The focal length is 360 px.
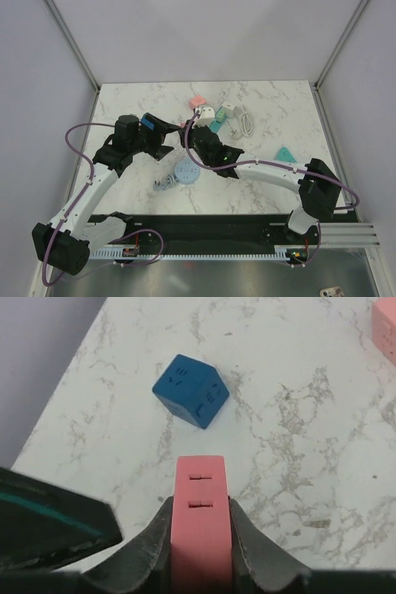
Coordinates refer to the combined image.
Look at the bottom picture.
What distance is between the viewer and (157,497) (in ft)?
1.423

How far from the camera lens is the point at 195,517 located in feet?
0.331

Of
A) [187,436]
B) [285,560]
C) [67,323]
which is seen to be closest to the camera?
[285,560]

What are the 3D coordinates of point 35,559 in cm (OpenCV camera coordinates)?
(-4.1, 2.9, 9.1)

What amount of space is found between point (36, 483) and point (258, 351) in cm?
41.2

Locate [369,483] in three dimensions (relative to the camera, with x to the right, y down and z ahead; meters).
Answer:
(0.165, 0.036, 0.340)

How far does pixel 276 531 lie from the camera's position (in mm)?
356

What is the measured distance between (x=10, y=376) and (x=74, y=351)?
14.1 cm

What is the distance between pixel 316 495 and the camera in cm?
35.6

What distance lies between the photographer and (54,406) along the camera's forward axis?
0.601 m

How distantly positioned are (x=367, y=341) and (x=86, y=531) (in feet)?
1.354

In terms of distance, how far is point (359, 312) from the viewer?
435 mm

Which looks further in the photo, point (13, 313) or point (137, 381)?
point (13, 313)

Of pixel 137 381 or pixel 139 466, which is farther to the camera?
pixel 137 381

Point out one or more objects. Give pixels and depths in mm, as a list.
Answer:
- flat pink plug (201, 565): 91 mm
- blue cube (190, 392): 411 mm

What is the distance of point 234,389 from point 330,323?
0.144 meters

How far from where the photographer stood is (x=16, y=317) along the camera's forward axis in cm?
60.3

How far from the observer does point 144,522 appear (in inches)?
16.74
